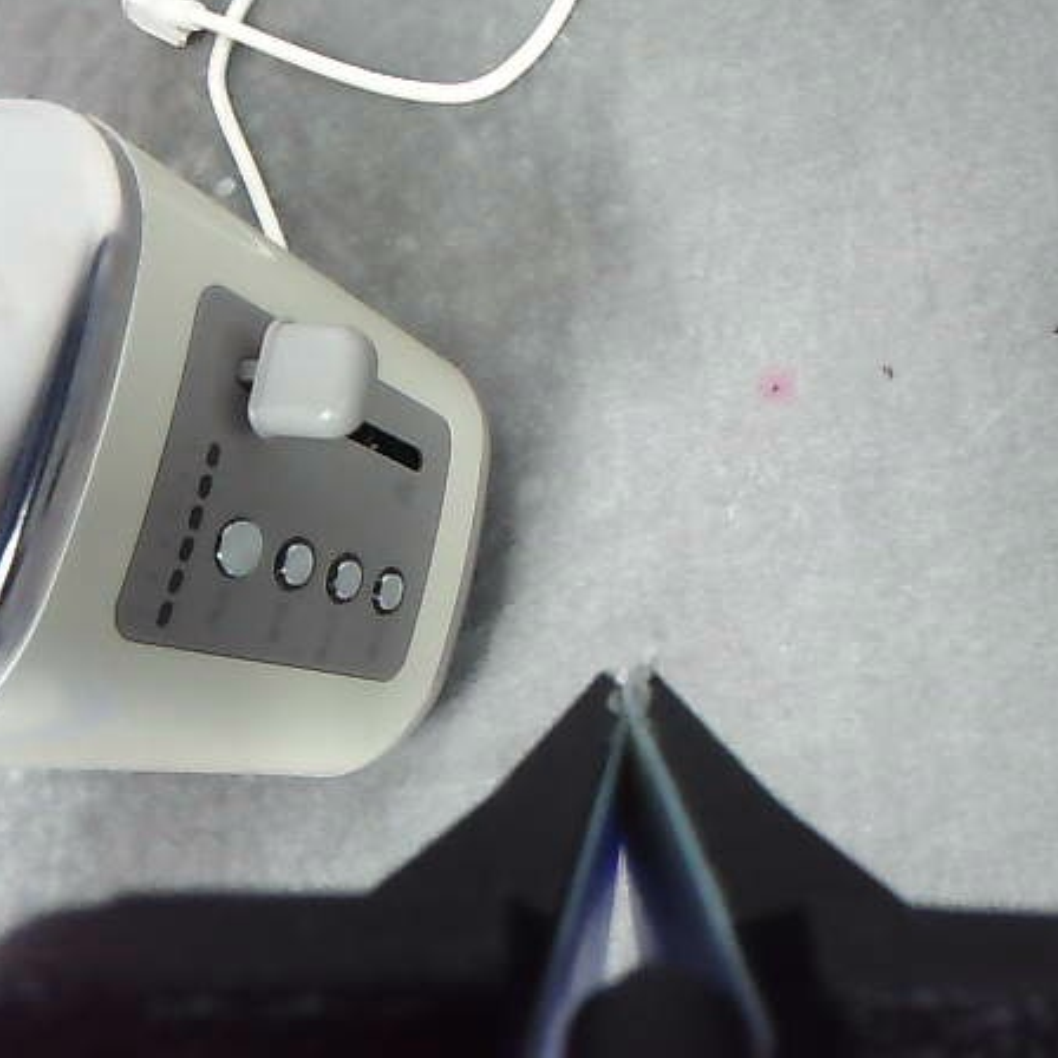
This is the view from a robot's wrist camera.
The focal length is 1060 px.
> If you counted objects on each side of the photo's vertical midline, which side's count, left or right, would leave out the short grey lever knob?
right
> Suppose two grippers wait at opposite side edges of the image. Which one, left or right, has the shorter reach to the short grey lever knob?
left
